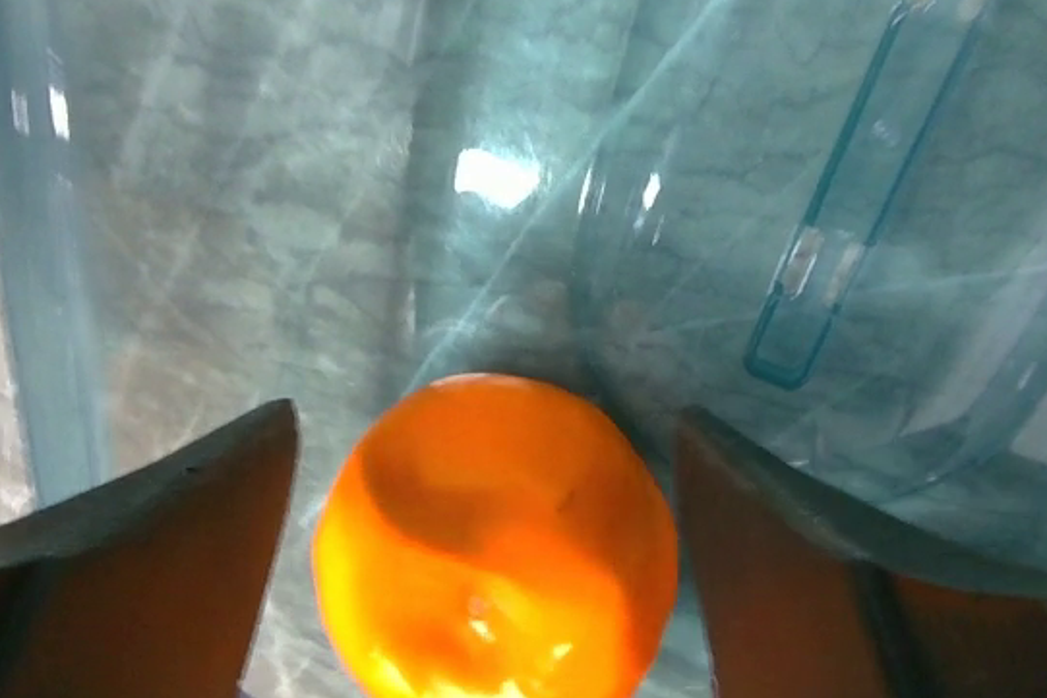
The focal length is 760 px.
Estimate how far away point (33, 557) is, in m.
0.07
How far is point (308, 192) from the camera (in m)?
0.20
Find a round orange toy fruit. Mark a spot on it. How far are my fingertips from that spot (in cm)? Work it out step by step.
Where the fingertips would meet: pixel (479, 421), depth ≈ 14.9 cm
Round orange toy fruit: pixel (494, 552), depth ≈ 13.7 cm
Ahead = object depth - fingertip depth = 13.7 - 14.9 = -1.2 cm
Right of the fingertips ≈ 0.3 cm
Down from the fingertips ≈ 2.2 cm
Straight-line distance = √(ahead² + right² + down²) = √((-1.2)² + 0.3² + 2.2²) = 2.5 cm
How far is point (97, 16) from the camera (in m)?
0.20
